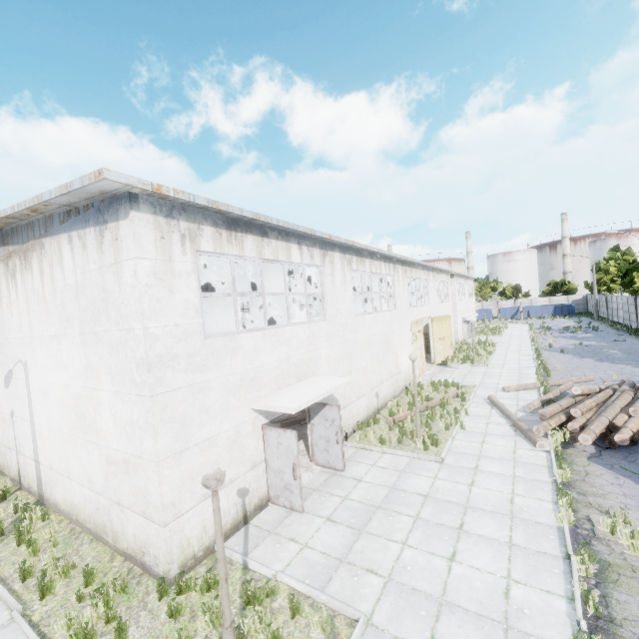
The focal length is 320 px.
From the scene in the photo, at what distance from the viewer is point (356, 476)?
10.1 metres

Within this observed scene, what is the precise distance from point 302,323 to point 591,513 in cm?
897

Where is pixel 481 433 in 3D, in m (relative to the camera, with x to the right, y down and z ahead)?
(6.32, 4.45, 12.44)

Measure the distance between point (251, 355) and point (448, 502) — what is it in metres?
6.54

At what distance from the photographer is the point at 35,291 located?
916 centimetres

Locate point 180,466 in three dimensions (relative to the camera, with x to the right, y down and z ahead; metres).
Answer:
(-2.97, 3.14, 6.80)

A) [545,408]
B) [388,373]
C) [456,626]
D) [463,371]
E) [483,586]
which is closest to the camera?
[456,626]

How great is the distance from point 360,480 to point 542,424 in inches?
269

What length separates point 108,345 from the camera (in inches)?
279

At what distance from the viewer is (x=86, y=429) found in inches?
316

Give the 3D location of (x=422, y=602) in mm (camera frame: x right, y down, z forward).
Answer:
(1850, 5066, 5719)

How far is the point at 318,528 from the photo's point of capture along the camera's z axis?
7.88 meters

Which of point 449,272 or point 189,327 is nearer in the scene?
point 189,327

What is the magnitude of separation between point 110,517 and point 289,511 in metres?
4.33

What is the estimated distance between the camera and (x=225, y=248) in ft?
26.8

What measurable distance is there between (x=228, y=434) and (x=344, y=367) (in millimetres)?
6262

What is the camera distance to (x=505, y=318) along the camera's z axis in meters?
62.7

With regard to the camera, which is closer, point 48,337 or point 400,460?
point 48,337

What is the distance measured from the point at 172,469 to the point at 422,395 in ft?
44.0

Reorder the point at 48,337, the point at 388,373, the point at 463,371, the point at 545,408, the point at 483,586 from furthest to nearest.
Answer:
the point at 463,371 → the point at 388,373 → the point at 545,408 → the point at 48,337 → the point at 483,586

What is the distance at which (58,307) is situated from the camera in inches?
330

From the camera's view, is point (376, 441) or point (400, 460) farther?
point (376, 441)

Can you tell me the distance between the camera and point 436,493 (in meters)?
8.87
